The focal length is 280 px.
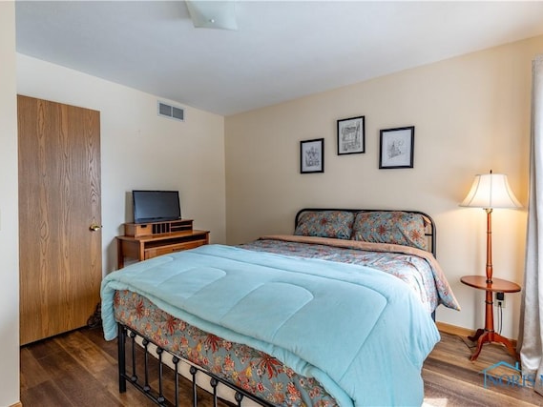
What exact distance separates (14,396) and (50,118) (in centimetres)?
206

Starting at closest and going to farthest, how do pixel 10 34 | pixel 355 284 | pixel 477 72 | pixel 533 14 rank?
pixel 355 284, pixel 10 34, pixel 533 14, pixel 477 72

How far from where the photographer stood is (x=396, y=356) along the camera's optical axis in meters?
0.98

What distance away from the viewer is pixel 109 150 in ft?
9.98

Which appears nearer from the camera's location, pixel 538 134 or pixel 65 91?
pixel 538 134

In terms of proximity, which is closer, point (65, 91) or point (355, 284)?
point (355, 284)

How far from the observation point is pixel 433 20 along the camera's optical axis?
6.47ft

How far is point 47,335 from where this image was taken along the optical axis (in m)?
2.45

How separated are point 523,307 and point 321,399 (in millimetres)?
1905

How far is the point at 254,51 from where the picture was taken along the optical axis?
7.98 feet

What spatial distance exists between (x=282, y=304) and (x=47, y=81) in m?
3.00

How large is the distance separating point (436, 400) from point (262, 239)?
193 centimetres

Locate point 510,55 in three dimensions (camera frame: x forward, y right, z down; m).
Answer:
(2.23, 1.93, -1.20)

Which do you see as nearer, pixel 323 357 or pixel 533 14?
pixel 323 357

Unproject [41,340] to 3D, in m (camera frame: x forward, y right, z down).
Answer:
(2.45, -1.95, 1.17)

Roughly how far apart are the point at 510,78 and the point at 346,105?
142cm

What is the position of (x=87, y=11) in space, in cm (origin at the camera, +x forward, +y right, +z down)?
(192, -123, -128)

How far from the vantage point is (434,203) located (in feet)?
8.51

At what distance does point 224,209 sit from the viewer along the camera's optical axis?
4406 mm

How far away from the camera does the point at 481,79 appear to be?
2350 mm

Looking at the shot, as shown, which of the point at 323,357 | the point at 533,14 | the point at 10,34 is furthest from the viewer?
the point at 533,14

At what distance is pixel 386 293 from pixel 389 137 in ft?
6.80

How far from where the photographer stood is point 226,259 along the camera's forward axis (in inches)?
68.6
